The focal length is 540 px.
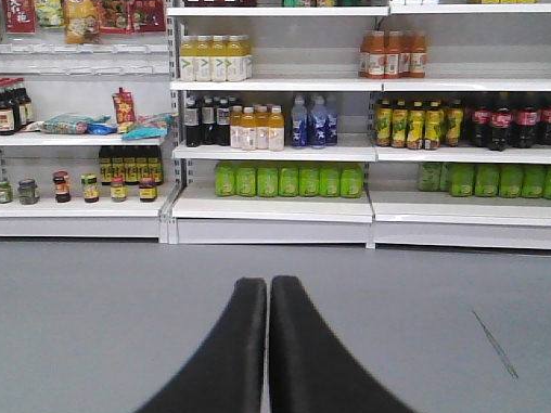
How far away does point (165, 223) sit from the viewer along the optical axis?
234.4 cm

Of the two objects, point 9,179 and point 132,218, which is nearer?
point 132,218

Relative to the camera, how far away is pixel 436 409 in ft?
4.74

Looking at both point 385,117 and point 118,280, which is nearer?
point 118,280

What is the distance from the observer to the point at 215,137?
7.777 ft

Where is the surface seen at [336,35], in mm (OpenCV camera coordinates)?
(273, -767, 2377)

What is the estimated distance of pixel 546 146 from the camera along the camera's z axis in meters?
2.33

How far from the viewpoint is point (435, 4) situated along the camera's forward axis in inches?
82.56

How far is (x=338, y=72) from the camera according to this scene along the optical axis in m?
2.44

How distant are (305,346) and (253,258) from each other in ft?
7.11

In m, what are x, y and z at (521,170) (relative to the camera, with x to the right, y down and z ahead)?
(1.079, -0.159, 2.395)

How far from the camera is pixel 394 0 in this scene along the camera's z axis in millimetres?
2105

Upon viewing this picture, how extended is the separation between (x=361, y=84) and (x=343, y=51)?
296 mm

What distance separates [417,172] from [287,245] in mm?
736

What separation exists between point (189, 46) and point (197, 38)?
48 mm

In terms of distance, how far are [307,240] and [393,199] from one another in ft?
1.46

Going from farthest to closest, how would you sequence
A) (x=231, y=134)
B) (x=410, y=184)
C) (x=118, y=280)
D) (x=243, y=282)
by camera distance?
(x=410, y=184) → (x=231, y=134) → (x=118, y=280) → (x=243, y=282)

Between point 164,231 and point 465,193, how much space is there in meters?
1.36

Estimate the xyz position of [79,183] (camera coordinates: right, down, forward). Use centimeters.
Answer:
(-95.9, -11.2, 261.5)

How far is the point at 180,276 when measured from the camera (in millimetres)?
2096

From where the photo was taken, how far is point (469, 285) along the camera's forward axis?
2053 millimetres

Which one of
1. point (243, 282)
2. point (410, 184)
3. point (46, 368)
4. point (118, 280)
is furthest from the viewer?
point (410, 184)

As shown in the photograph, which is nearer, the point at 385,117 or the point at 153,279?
the point at 153,279
